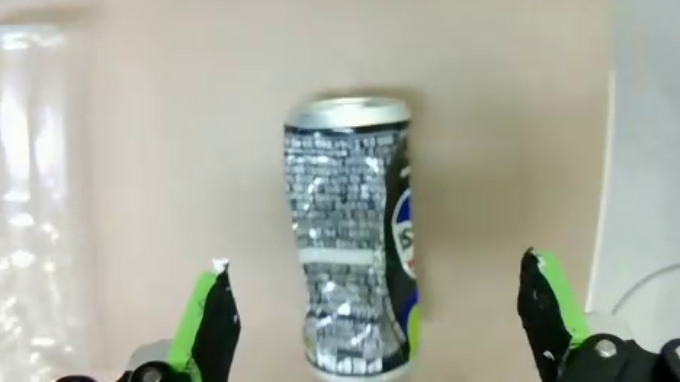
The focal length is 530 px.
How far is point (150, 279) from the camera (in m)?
0.260
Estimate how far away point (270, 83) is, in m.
0.240
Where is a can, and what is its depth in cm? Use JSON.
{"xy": [347, 166], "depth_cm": 19.6}
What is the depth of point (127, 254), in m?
0.259
